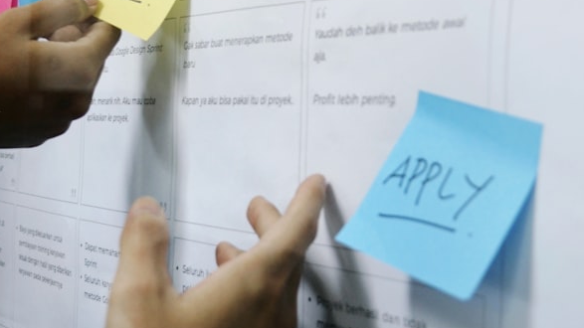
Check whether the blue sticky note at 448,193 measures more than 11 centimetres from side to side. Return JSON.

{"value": false}

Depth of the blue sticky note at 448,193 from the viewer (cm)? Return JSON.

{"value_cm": 34.0}

